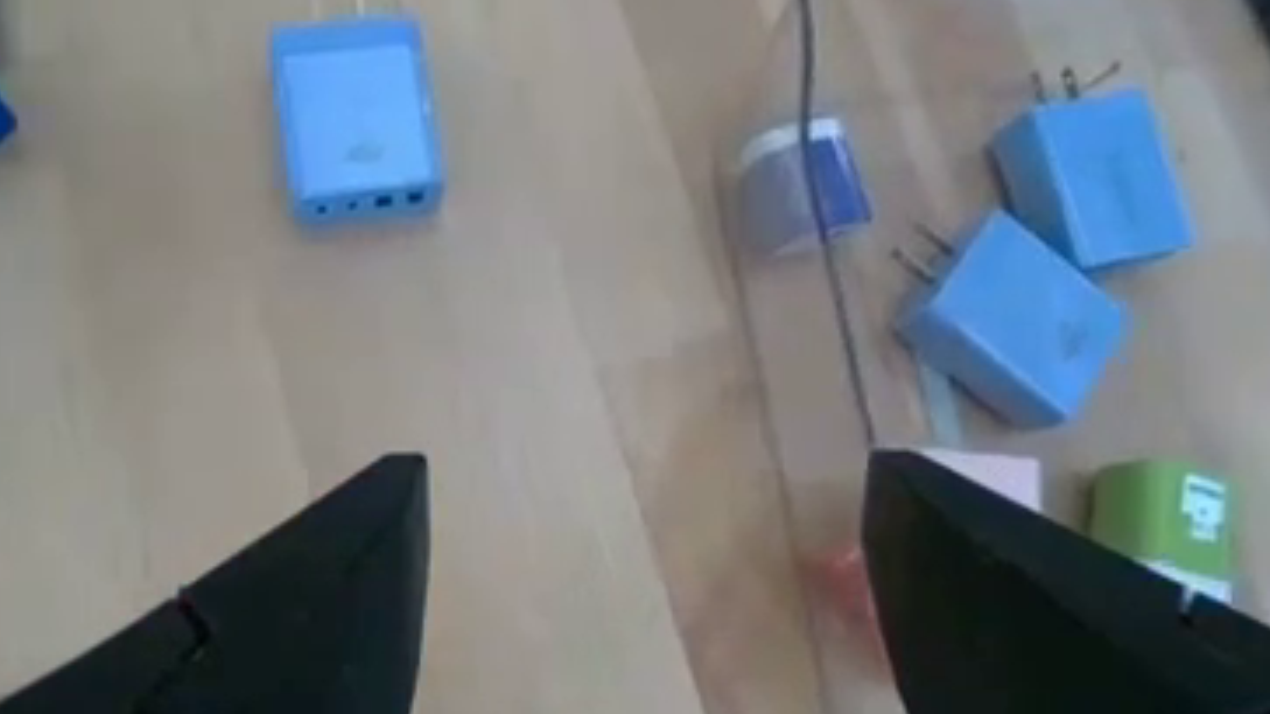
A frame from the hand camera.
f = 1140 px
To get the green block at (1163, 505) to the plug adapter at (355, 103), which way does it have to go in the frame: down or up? up
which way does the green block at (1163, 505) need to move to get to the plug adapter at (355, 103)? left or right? left
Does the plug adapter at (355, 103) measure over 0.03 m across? yep
